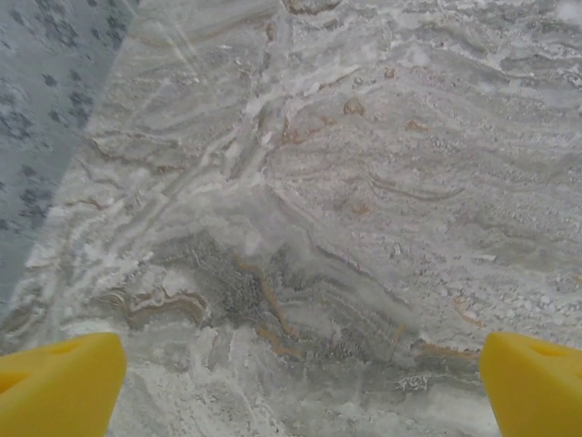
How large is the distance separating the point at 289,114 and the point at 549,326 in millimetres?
191

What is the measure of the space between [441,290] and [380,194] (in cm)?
6.2

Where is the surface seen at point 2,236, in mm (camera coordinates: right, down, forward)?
(-250, 15, 301)

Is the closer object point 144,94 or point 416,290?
point 416,290

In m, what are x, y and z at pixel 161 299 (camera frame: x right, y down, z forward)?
(-0.081, 0.049, 0.216)

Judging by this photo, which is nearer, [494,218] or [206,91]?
[494,218]

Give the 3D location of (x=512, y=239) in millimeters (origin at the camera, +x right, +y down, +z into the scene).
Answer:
(105, 10, 172)

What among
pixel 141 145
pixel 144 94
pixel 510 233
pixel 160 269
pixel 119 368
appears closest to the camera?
pixel 119 368

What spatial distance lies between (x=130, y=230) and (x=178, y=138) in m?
0.078

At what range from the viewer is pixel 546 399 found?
0.067 metres

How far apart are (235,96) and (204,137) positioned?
4.1 centimetres

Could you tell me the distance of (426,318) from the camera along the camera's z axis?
169 mm

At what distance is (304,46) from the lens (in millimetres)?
272

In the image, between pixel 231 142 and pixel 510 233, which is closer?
pixel 510 233

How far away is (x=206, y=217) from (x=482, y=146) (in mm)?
169

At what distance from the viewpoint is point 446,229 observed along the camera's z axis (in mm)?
183

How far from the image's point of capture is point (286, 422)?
167 millimetres

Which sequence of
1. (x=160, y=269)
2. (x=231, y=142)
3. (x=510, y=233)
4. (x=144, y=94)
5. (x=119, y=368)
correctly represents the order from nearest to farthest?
(x=119, y=368) < (x=510, y=233) < (x=160, y=269) < (x=231, y=142) < (x=144, y=94)

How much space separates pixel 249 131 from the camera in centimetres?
25.2

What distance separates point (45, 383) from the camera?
2.62 inches

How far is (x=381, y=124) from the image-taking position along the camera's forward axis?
0.222 metres

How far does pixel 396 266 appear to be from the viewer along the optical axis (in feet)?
0.600

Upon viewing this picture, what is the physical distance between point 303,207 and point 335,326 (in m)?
0.072
